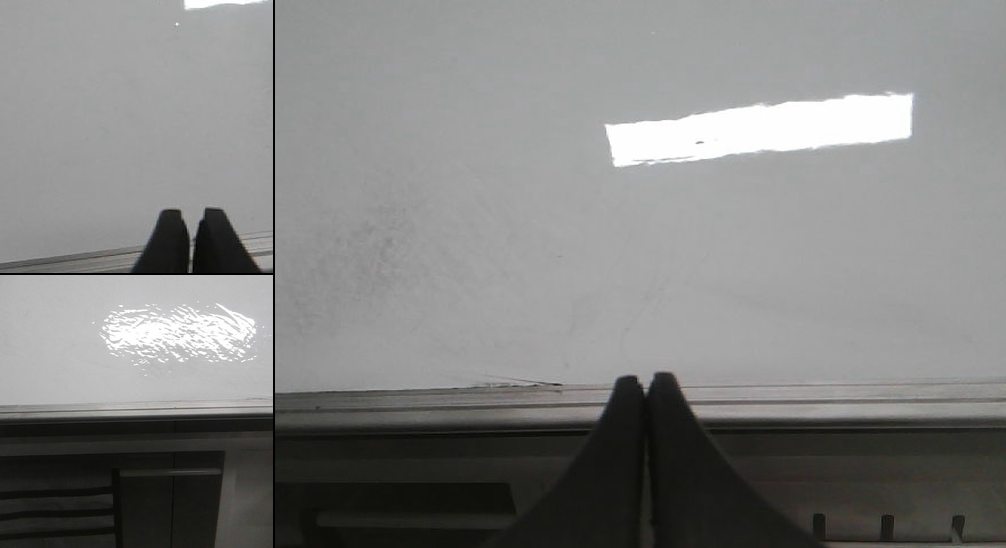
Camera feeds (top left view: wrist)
pixel (122, 179) distance to camera: 28.7 cm
distance from camera to pixel (267, 6): 30.1 cm
pixel (267, 6) distance from pixel (195, 160): 9.6 cm
measured depth of pixel (195, 160): 28.6 cm
distance pixel (203, 170) to pixel (179, 62): 6.0 cm
